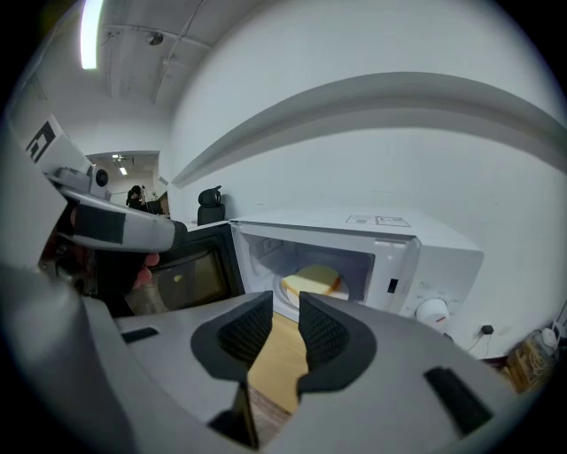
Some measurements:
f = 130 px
estimated depth of the food near (309, 281): 32.6 centimetres
depth reading for pixel (345, 185): 57.5 centimetres
depth of pixel (349, 136): 51.4 centimetres
depth of pixel (232, 287): 32.9 centimetres
straight-line distance pixel (347, 161) to the food near (309, 281): 53.9 centimetres
depth of pixel (347, 161): 54.6 centimetres
depth of pixel (342, 294): 28.8 centimetres
depth order pixel (402, 236) vs pixel (337, 142) - farther: Pixel (337, 142)
